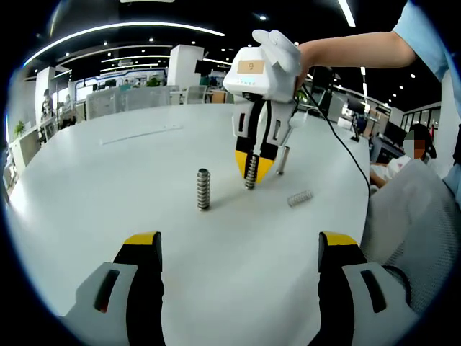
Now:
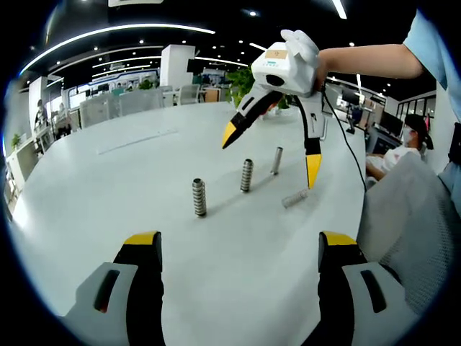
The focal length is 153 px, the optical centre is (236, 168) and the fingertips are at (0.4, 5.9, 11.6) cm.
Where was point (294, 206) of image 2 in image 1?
[299, 206]
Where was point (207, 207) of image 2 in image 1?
[210, 200]
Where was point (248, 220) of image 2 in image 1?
[252, 217]
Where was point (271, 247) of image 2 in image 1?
[275, 245]
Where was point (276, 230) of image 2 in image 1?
[279, 228]
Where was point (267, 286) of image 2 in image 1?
[270, 286]
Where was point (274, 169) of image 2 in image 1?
[279, 169]
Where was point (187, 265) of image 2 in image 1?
[187, 260]
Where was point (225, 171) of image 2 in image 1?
[230, 166]
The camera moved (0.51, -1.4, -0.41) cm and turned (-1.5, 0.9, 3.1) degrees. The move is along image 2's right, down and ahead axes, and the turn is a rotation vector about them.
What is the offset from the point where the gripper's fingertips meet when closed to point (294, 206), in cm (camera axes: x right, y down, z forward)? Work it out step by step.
In image 1: (299, 206)
Lens distortion: small
With the camera's turn undone = (299, 206) rotated by (1.5, -0.9, -3.1) degrees = (298, 198)
Parallax in y = 198 - 206 = -8 px, too small to triangulate
Depth ~ 23.1 cm
Right of the camera ~ 9.5 cm
Down from the camera ~ 6.2 cm
From the fingertips = (right, down, depth) - fingertips = (9.5, 6.2, 23.1) - (0.4, 5.9, 11.6) = (9.1, 0.3, 11.5) cm
Between the fingers? no
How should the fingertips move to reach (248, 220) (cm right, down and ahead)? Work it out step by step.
In image 1: (252, 217)
Lens distortion: small
With the camera's turn undone = (252, 217) rotated by (1.5, -0.9, -3.1) degrees = (252, 212)
Parallax in y = 212 - 220 = -8 px, too small to triangulate
Depth ~ 20.4 cm
Right of the camera ~ 1.8 cm
Down from the camera ~ 7.3 cm
From the fingertips = (right, down, depth) - fingertips = (1.8, 7.3, 20.4) - (0.4, 5.9, 11.6) = (1.4, 1.4, 8.8) cm
Between the fingers? no
